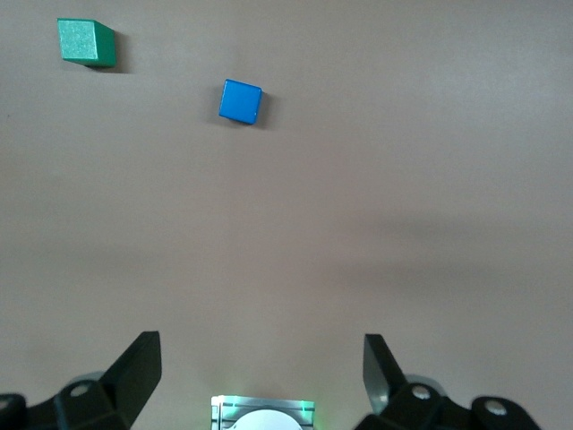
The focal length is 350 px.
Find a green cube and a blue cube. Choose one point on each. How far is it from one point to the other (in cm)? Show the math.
Green cube: at (86, 40), depth ~ 45.0 cm
Blue cube: at (242, 98), depth ~ 47.1 cm
Difference across the image ~ 21.4 cm
Depth difference = 47.1 - 45.0 = 2.1 cm
Distance = sqrt(difference across the image**2 + depth difference**2) = sqrt(21.4**2 + 2.1**2) = 21.5 cm
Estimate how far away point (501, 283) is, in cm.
59.4
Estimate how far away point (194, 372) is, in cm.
63.0
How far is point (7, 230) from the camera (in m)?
0.561
